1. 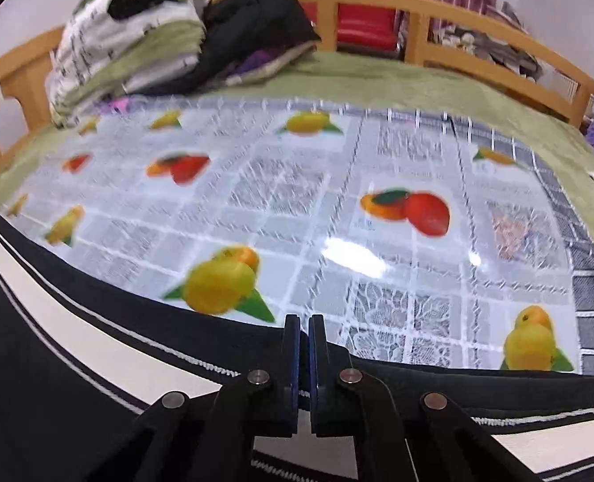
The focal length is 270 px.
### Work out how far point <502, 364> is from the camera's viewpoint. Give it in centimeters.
approximately 13 cm

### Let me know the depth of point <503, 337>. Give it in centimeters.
approximately 14 cm

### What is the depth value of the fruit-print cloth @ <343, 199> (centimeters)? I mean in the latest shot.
approximately 24 cm

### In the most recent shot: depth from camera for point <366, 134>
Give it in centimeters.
approximately 31 cm

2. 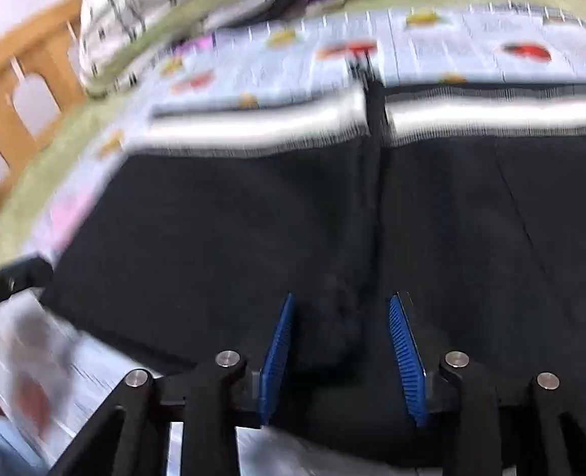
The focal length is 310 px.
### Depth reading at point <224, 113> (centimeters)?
approximately 27 cm

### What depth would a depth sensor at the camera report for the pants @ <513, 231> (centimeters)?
approximately 14 cm

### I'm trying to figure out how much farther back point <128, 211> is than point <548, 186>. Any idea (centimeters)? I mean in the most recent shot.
approximately 9 cm

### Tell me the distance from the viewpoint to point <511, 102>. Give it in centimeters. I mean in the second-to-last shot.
approximately 54 cm

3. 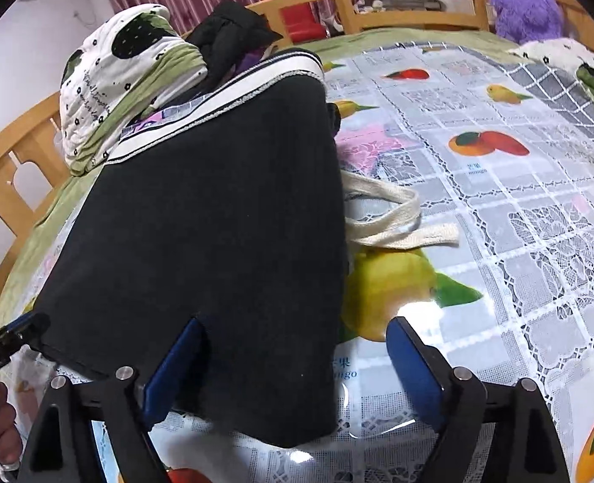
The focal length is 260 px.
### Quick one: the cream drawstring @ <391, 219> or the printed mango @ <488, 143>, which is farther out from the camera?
the printed mango

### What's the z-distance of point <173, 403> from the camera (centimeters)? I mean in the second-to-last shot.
approximately 7 cm

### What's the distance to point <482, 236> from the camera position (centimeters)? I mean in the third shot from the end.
approximately 20 cm

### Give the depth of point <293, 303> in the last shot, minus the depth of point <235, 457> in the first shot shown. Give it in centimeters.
6 cm

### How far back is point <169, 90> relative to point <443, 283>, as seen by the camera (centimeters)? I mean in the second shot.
approximately 33 cm

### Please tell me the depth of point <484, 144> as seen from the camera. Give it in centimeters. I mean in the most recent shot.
approximately 18 cm

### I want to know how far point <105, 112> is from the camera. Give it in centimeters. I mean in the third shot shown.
approximately 57 cm

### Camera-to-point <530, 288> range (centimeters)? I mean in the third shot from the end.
approximately 16 cm

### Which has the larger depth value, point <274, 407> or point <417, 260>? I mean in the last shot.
point <417, 260>

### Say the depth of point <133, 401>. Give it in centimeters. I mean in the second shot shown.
approximately 6 cm

